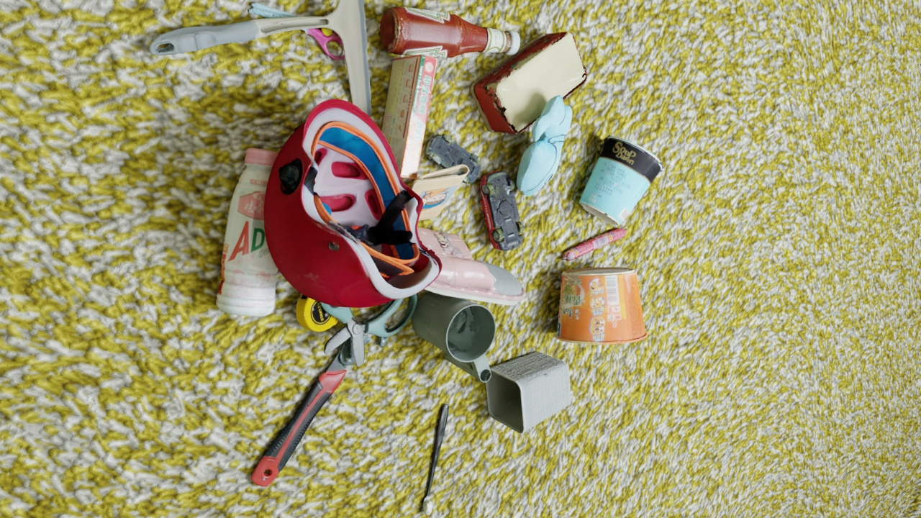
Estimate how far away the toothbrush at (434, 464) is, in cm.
103.8
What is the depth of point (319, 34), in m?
0.800
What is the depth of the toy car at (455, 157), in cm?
94.5
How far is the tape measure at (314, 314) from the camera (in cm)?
87.1
